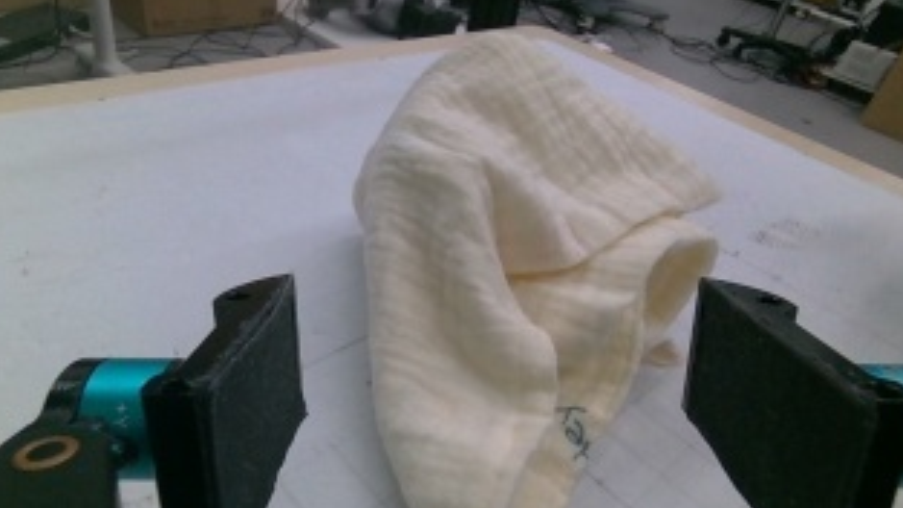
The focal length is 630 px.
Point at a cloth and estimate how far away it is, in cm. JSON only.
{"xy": [538, 258], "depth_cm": 20.7}
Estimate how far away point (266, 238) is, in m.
0.270
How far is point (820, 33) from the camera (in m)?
3.335
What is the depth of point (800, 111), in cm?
268.8
